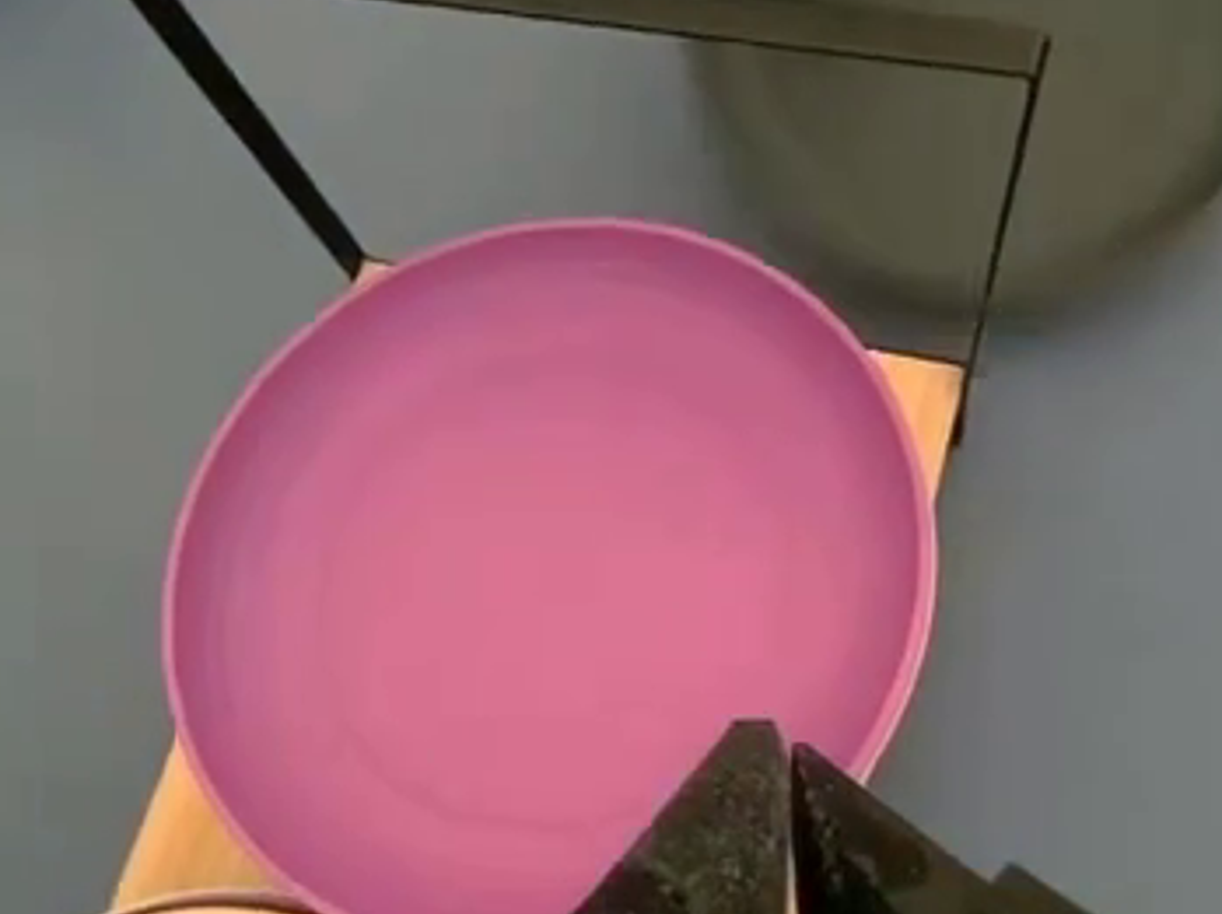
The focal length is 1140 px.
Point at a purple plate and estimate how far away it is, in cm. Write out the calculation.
Position in the image: (547, 597)
Endpoints: (183, 751), (890, 380)
Size in pixels = sqrt((890 - 183)^2 + (751 - 380)^2) = 798 px
Real size: about 19.4 cm
Distance from the camera = focal length * real size / size in pixels = 1140 * 19.4 / 798 = 27.7 cm
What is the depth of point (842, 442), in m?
0.284
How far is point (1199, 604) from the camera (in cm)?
33.9
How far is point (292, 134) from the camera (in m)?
0.444
